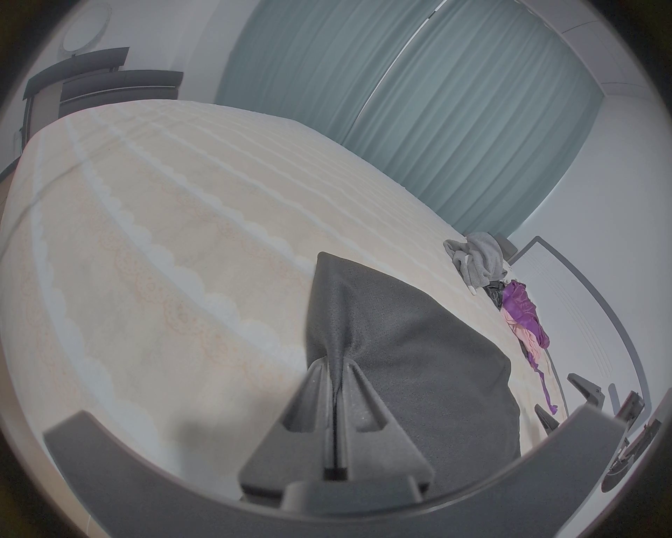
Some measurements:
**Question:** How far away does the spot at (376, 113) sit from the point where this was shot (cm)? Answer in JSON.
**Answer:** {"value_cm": 110.7}

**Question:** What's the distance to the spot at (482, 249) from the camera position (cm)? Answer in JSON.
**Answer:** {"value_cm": 39.1}

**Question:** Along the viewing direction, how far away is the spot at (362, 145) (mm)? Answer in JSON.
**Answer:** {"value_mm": 1275}

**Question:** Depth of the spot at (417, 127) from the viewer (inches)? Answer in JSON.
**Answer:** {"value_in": 42.7}

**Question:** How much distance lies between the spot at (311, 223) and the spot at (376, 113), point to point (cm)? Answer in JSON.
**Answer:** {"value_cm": 149.1}

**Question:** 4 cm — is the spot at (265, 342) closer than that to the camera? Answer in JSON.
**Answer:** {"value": false}

